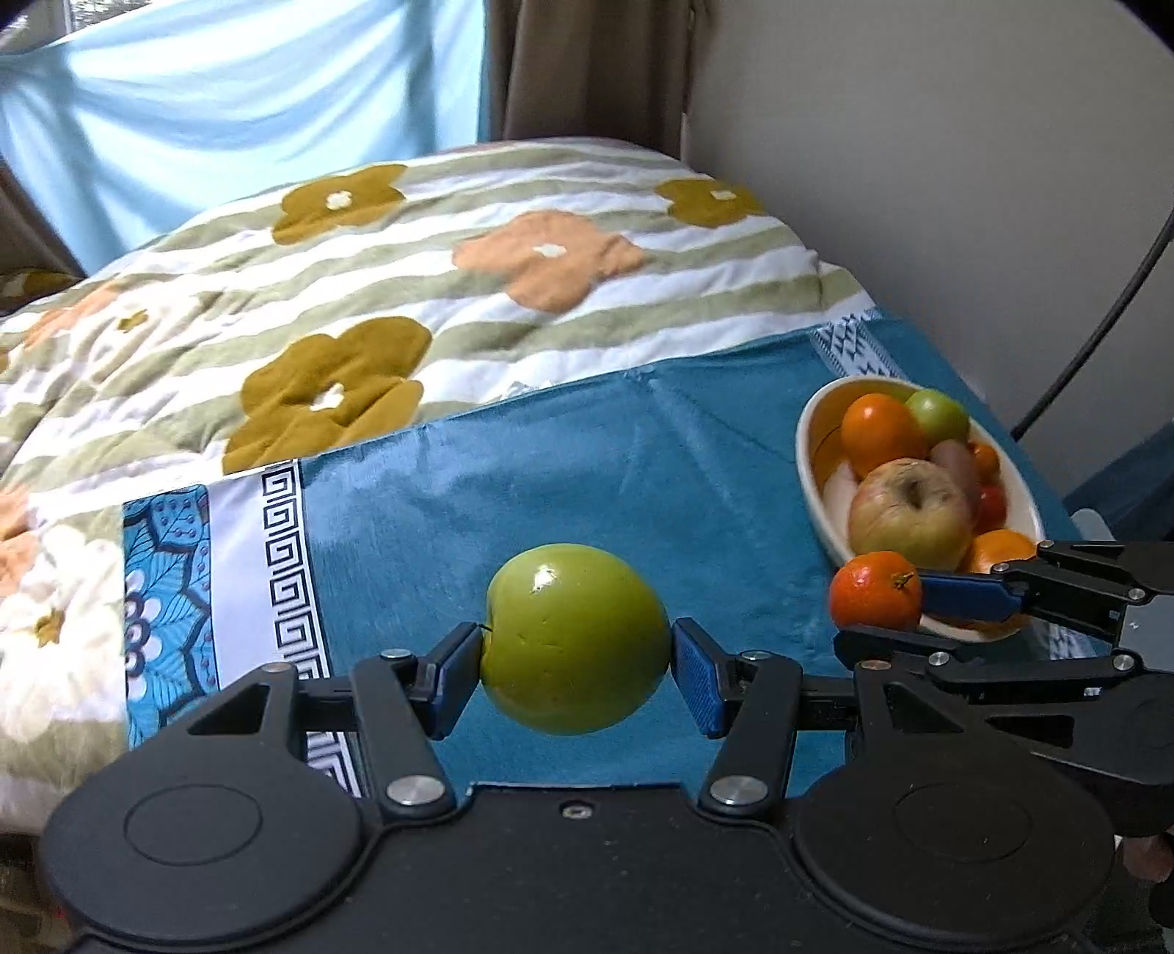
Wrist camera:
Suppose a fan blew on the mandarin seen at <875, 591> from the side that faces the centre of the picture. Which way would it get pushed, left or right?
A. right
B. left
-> A
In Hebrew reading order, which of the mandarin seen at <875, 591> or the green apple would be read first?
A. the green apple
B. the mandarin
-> B
